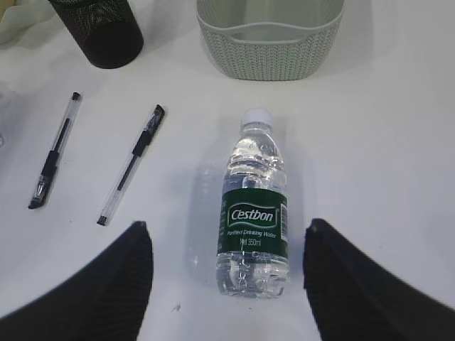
Taken left-right from the claw, the basket at 270,42 is located forty-nine millimetres right.
Distance from the claw tips to the pen holder at 100,29 is estimated at three hundred sixty-five millimetres.
The remaining forward travel before the fingers are even with the pens at 53,152 is two hundred seventy-one millimetres.
In image space, the end effector points at the basket at 270,42 after moving up.
